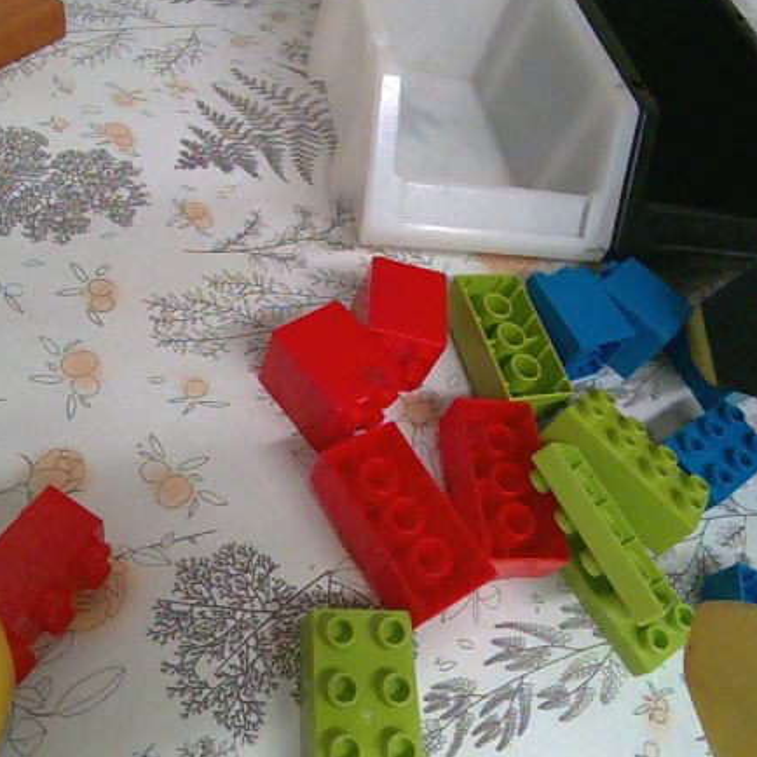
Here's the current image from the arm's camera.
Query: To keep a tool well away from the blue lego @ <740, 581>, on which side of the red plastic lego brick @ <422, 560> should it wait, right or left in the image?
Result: left
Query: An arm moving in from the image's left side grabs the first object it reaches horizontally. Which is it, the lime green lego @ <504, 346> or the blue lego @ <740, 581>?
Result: the lime green lego
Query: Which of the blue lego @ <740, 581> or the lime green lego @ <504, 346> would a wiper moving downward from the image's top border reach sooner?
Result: the lime green lego
